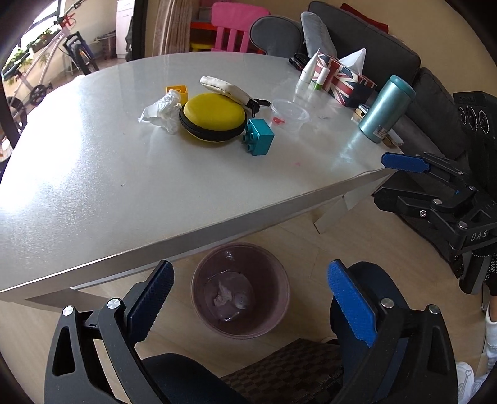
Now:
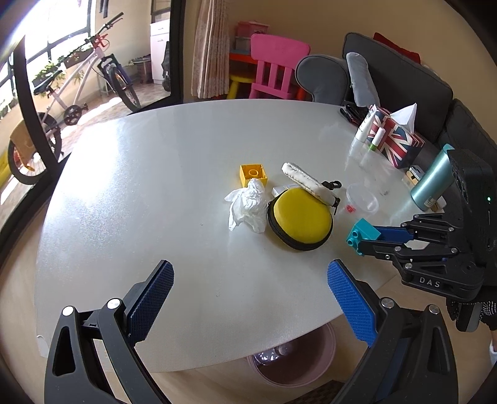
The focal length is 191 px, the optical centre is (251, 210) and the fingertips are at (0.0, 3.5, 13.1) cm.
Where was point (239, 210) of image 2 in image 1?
[153, 113]
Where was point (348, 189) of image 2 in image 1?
[274, 103]
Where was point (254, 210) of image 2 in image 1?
[166, 110]
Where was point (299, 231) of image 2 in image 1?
[207, 121]
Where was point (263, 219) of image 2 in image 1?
[176, 120]
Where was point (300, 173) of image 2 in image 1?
[213, 79]
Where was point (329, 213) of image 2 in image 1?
[243, 111]
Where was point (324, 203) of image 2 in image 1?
[237, 101]
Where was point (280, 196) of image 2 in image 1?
[192, 98]
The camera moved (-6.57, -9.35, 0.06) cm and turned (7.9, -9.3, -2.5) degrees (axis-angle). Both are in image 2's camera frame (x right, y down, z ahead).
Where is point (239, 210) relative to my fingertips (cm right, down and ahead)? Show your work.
In image 1: (153, 113)
Lens distortion: too large to triangulate
Estimated depth: about 21.6 cm
Right of the camera = (x - centre x) * depth / focal length = (239 - 251) * 21.6 / 191 = -1.4 cm
Down from the camera = (y - centre y) * depth / focal length = (210 - 210) * 21.6 / 191 = 0.0 cm
Offset = (right, down, depth) - fingertips = (-1.4, 0.0, 21.6) - (0.0, 3.5, 13.1) = (-1.4, -3.5, 8.5) cm
Would the fingertips close on that exact spot? no
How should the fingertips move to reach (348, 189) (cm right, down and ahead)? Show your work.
In image 1: (274, 103)
Lens distortion: too large to triangulate
Estimated depth: about 29.1 cm
Right of the camera: about 16.5 cm
Down from the camera: about -3.6 cm
Offset = (right, down, depth) - fingertips = (16.5, -3.6, 29.1) - (0.0, 3.5, 13.1) = (16.5, -7.1, 16.0) cm
Would the fingertips close on that exact spot? no
